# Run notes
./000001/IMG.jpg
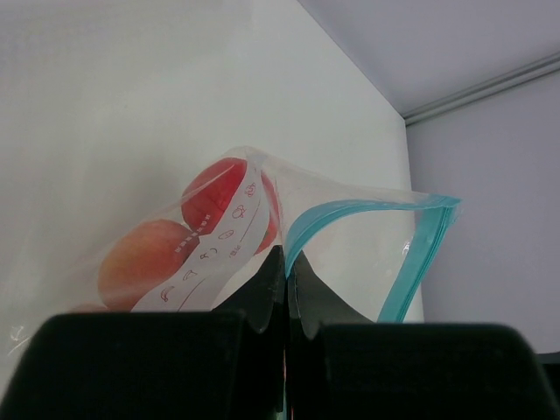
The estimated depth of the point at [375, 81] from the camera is 75.2 cm.
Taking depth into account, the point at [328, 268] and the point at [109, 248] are 28.7 cm apart.
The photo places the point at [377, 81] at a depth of 75.6 cm.
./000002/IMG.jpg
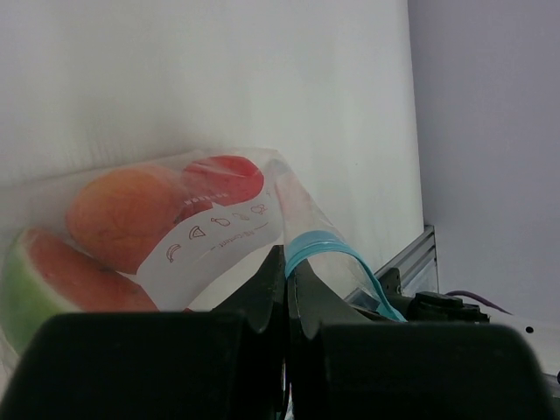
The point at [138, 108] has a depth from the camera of 23.6 cm.
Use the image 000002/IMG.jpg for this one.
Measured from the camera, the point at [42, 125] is 19.3 cm away.
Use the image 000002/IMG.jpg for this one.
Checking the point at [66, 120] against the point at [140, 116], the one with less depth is the point at [66, 120].
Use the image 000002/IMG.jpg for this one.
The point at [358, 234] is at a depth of 48.0 cm.
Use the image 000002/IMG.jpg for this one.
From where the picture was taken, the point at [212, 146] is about 28.4 cm away.
